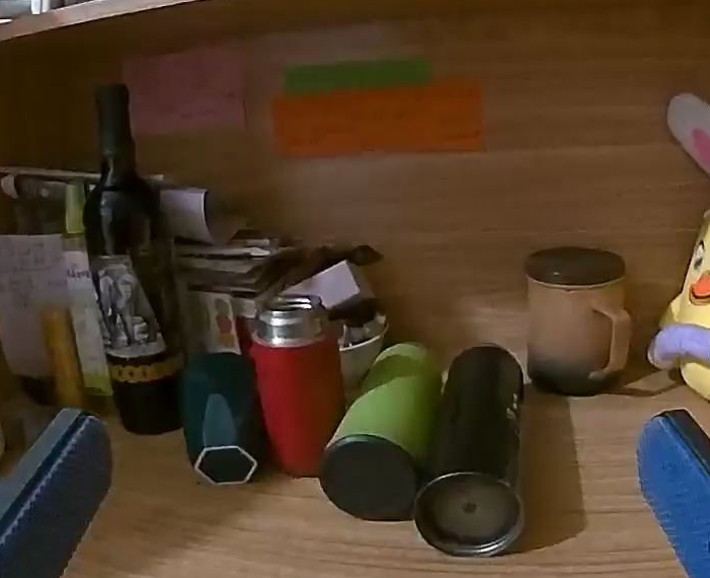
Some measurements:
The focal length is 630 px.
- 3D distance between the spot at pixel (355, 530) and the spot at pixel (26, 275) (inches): 14.6
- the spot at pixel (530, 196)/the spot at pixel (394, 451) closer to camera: spot at pixel (394, 451)
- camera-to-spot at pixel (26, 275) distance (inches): 20.5
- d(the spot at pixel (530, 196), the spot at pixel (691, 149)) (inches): 6.3
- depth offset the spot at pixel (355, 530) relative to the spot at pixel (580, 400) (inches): -5.2
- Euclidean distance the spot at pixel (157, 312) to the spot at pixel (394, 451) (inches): 9.3
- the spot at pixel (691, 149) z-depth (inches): 19.5
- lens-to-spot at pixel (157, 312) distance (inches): 19.3
